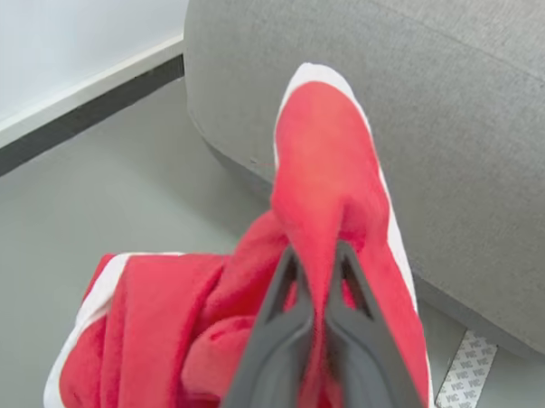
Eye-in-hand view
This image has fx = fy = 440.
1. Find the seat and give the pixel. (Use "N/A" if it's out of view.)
(498, 101)
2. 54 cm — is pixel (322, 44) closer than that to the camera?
yes
